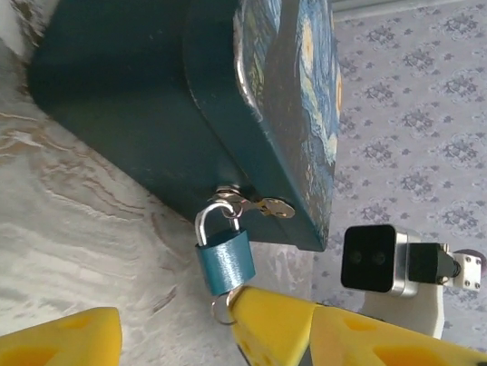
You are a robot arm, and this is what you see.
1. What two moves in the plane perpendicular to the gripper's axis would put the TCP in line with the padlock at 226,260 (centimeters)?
0.5 cm to the right, then 2.3 cm down.
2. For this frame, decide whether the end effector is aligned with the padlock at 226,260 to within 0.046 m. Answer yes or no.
Yes.
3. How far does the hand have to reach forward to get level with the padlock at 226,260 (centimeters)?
~6.1 cm.
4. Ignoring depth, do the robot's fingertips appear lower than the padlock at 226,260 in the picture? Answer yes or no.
Yes.
